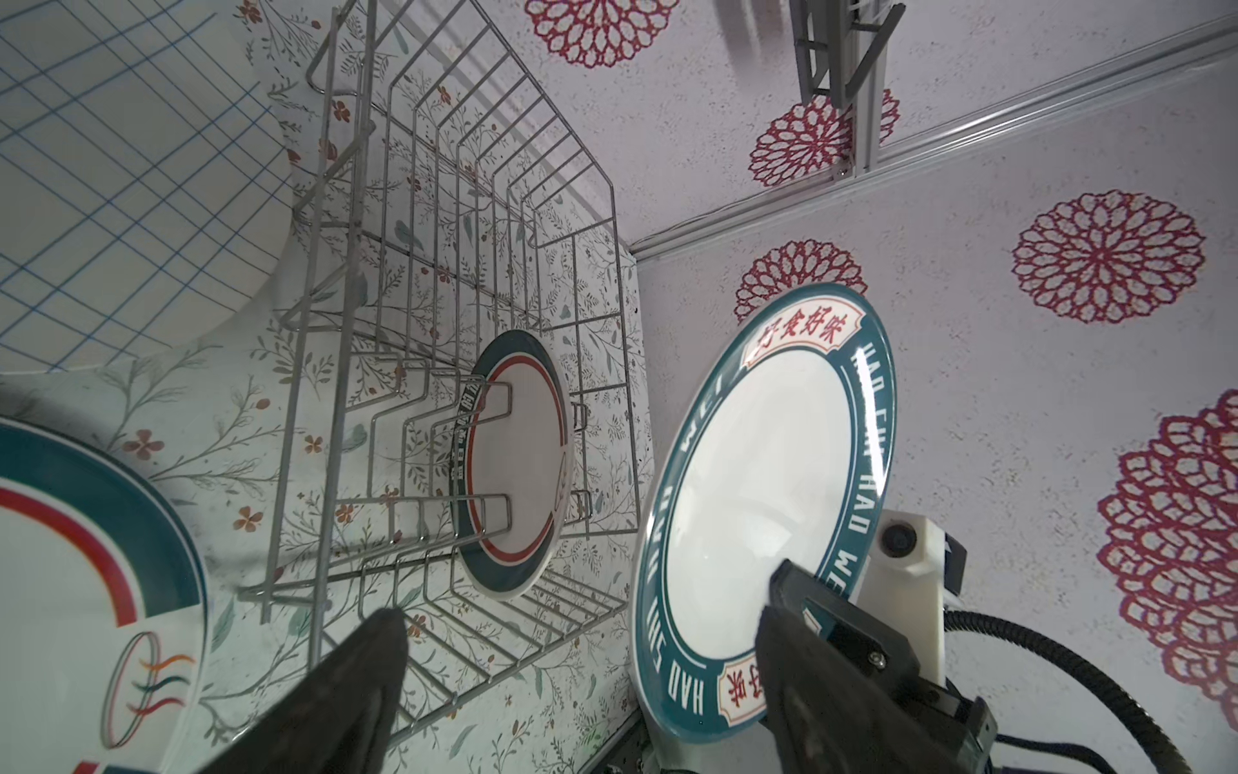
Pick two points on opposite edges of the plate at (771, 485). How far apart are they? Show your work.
Real size ~ 18.6 cm
Edge pixels: (667, 731), (860, 297)
Apparent size = sqrt((860 - 667)**2 + (731 - 297)**2) = 475 px
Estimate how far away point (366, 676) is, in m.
0.073
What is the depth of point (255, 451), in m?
0.263
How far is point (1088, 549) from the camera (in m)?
0.528
